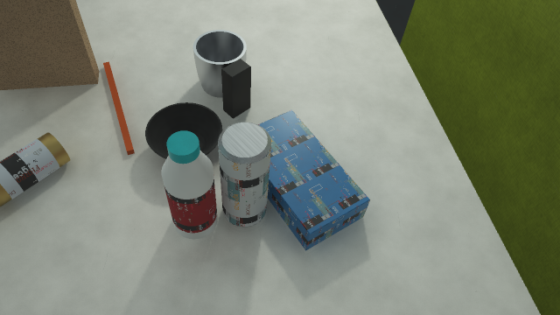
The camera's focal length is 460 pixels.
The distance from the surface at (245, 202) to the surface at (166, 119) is 187 mm.
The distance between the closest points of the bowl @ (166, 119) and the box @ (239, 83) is 31 mm.
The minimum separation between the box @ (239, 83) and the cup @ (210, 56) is 8 mm.
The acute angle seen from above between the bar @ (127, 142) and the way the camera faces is 27°.
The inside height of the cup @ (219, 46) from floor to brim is 64 mm.
